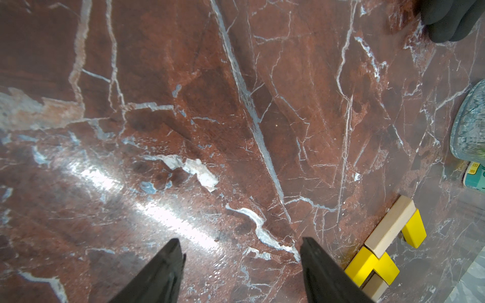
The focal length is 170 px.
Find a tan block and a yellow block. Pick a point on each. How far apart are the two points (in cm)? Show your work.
Tan block: pixel (399, 213), depth ~ 24.2 cm
Yellow block: pixel (364, 261), depth ~ 23.9 cm
Difference across the image ~ 8.1 cm
Depth difference = 24.2 - 23.9 = 0.3 cm
Total distance = sqrt(difference across the image**2 + depth difference**2) = sqrt(8.1**2 + 0.3**2) = 8.1 cm
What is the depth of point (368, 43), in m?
0.159
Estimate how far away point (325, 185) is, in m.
0.185
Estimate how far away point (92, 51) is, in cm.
9.0
